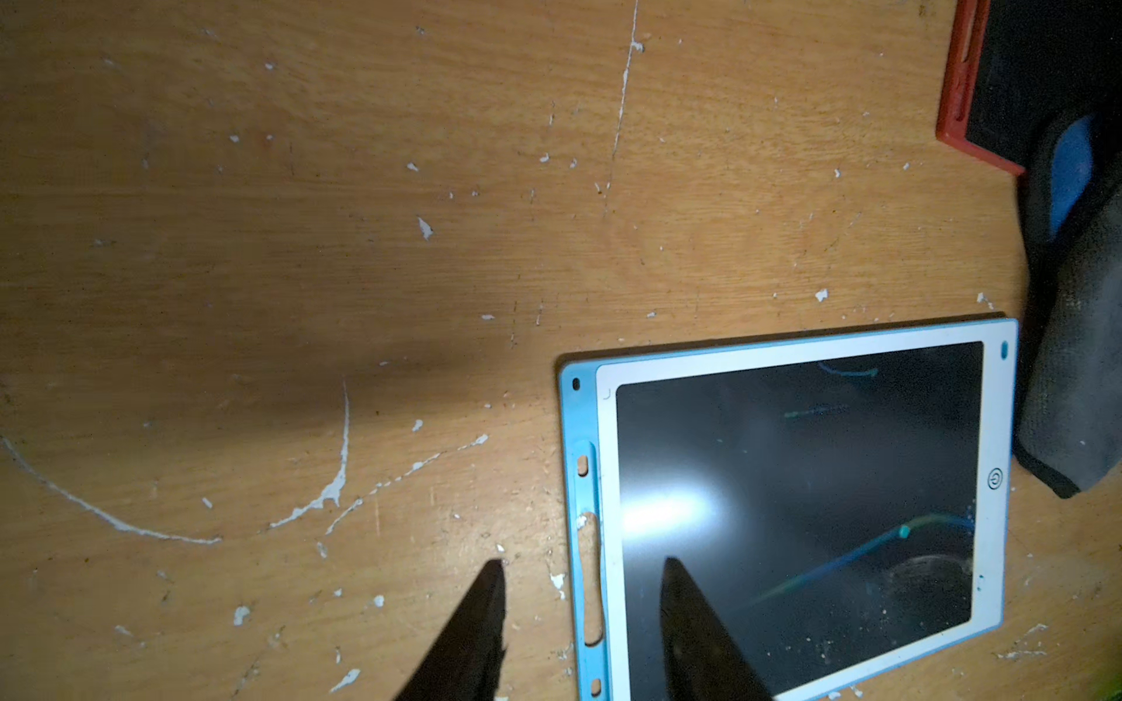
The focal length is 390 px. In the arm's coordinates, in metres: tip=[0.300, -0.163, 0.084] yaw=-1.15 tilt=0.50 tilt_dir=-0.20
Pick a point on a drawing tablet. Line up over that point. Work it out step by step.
Drawing tablet: pixel (789, 516)
Where the gripper would land: (518, 468)
Offset right in the picture ≈ 0.139 m
Offset up in the picture ≈ -0.036 m
Picture right, in the arm's axes = (cos(yaw), sin(yaw)) = (cos(-1.15), sin(-1.15)) = (0.408, -0.913)
Picture up, in the arm's axes = (-sin(yaw), cos(yaw)) = (0.913, 0.408)
Move = offset right × picture right + offset up × picture up = 0.139 × (0.408, -0.913) + (-0.036) × (0.913, 0.408) = (0.024, -0.142) m
Target = tip + move = (0.300, -0.163) + (0.024, -0.142) = (0.324, -0.305) m
Length of the move = √(0.024² + (-0.142)²) = 0.144 m
Already lined up (within 0.02 m)? 0.144 ≥ 0.02, so no
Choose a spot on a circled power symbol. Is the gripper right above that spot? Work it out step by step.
Circled power symbol: pixel (994, 478)
Where the gripper would land: (518, 468)
Offset right in the picture ≈ 0.299 m
Offset up in the picture ≈ -0.034 m
Picture right, in the arm's axes = (cos(yaw), sin(yaw)) = (cos(-1.15), sin(-1.15)) = (0.408, -0.913)
Picture up, in the arm's axes = (-sin(yaw), cos(yaw)) = (0.913, 0.408)
Move = offset right × picture right + offset up × picture up = 0.299 × (0.408, -0.913) + (-0.034) × (0.913, 0.408) = (0.091, -0.287) m
Target = tip + move = (0.300, -0.163) + (0.091, -0.287) = (0.391, -0.450) m
Length of the move = √(0.091² + (-0.287)²) = 0.301 m
Lined up (within 0.02 m)? 0.301 ≥ 0.02, so no
